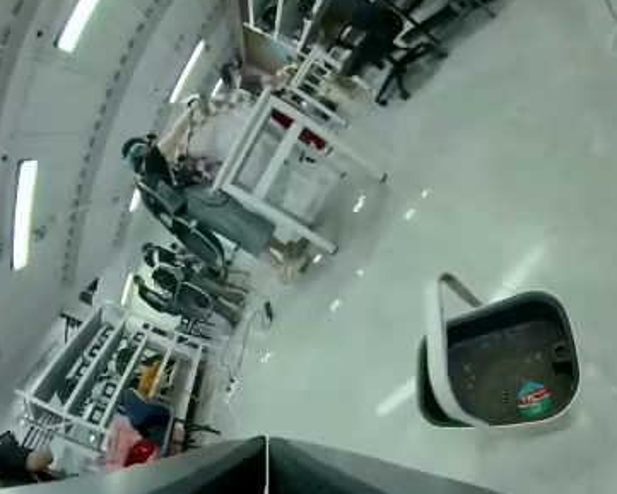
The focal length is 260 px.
<question>How far is pixel <62, 183> from me, looking through this camera, in m? Use a full sentence.</question>
<answer>The z-distance from the camera to pixel <62, 183> is 2.86 metres.</answer>
<question>What's the distance from my viewpoint to pixel <106, 144>, in m? Use a full sentence.</question>
<answer>The picture puts pixel <106, 144> at a depth of 3.33 metres.</answer>
<question>Please report the distance between the lens and pixel <284, 151>. (Unit: m) Use a full sentence.</question>
<answer>From the viewpoint of this photo, pixel <284, 151> is 1.48 metres away.</answer>
<question>Compared to pixel <402, 308>, how much farther from the lens is pixel <110, 433>, in m? Use a full sentence.</question>
<answer>Along the depth axis, pixel <110, 433> lies beyond pixel <402, 308> by 0.76 metres.</answer>
<question>Roughly how far is pixel <496, 298> from pixel <62, 183> in the actual scene, in m? Use a full sentence.</question>
<answer>The distance separating pixel <496, 298> and pixel <62, 183> is roughly 4.75 metres.</answer>
<question>is the camera less than 0.5 metres away from pixel <496, 298></question>
<answer>No</answer>
<question>How long would a straight line from pixel <400, 424> to pixel <106, 144> be, in m? Use a full sentence.</question>
<answer>A string stretched from pixel <400, 424> to pixel <106, 144> would measure 4.82 metres.</answer>
